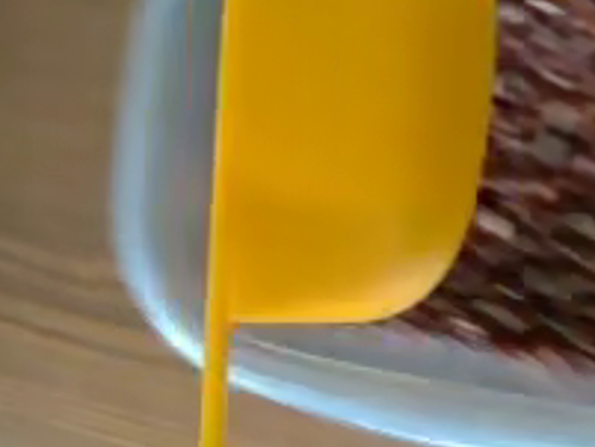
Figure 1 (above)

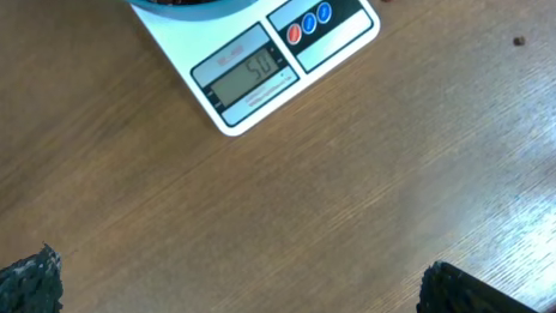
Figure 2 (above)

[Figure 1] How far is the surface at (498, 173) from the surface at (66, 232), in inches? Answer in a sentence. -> The distance of the surface at (498, 173) from the surface at (66, 232) is about 5.8 inches.
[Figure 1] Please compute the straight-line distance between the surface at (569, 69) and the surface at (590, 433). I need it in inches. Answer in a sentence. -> The distance from the surface at (569, 69) to the surface at (590, 433) is 3.2 inches.
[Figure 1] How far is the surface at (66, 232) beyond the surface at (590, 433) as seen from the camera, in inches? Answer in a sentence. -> The surface at (66, 232) is farther from the camera than the surface at (590, 433) by 4.6 inches.
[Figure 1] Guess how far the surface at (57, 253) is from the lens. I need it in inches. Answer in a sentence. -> The picture puts the surface at (57, 253) at a depth of 12.3 inches.
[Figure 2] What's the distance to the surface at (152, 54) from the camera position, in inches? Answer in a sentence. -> The picture puts the surface at (152, 54) at a depth of 12.5 inches.
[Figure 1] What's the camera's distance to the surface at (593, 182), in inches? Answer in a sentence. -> From where the picture was taken, the surface at (593, 182) is about 8.7 inches away.
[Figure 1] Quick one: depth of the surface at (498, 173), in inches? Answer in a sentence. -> Relative to the camera, the surface at (498, 173) sits at a depth of 9.0 inches.
